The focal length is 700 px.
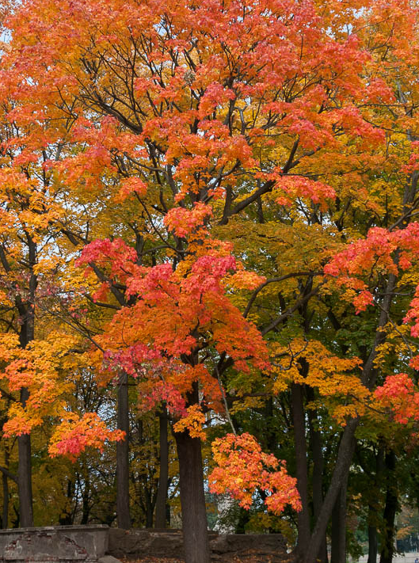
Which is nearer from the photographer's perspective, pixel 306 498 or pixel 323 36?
pixel 323 36

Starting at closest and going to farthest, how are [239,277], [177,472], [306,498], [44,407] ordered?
[239,277]
[44,407]
[306,498]
[177,472]

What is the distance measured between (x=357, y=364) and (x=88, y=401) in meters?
14.0

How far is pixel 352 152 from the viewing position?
51.9 ft

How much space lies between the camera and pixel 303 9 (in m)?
12.9

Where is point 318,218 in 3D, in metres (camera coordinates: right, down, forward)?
(2.99, -1.75, 19.13)

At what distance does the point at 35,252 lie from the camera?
1752 cm

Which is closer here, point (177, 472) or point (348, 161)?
point (348, 161)

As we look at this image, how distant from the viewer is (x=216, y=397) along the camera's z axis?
13.1 metres

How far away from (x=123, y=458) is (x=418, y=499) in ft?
31.3

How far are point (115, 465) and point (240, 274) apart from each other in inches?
647

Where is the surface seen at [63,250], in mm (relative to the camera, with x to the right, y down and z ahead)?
(-3696, -793, 17870)

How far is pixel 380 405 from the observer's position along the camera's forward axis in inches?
562

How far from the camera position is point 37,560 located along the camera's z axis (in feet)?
48.1

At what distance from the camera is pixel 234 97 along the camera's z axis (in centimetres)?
1320

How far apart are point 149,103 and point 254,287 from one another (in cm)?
553

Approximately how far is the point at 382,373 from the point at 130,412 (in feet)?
31.7

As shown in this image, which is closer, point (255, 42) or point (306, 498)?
point (255, 42)

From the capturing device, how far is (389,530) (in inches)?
895

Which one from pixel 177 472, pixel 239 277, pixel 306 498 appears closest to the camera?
pixel 239 277

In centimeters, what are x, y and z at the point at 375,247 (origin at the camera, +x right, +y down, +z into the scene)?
(304, -63, 1274)

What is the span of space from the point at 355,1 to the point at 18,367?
1019 centimetres

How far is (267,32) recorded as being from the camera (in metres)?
12.9
